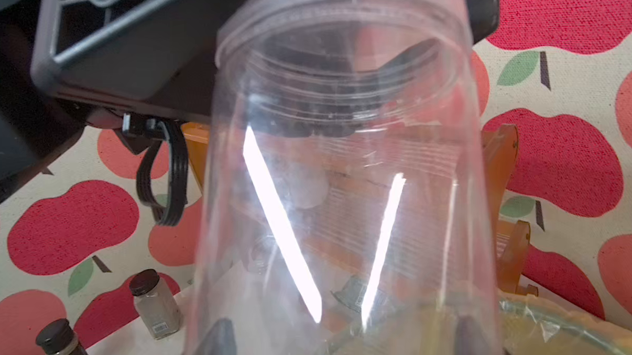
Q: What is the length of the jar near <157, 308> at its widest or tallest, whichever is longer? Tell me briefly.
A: Maybe 4.4 in.
